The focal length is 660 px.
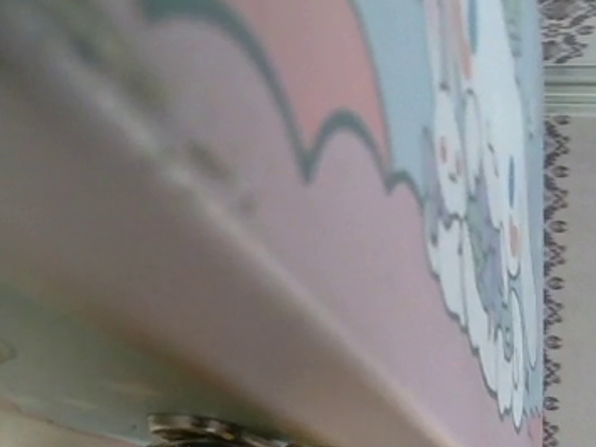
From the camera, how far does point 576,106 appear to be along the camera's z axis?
737mm

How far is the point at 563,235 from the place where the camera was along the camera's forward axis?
69.9 cm

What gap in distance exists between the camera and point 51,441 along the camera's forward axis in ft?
0.535

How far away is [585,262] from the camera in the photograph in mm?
686

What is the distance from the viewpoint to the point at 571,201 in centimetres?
71.0

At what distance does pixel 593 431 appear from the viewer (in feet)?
2.055
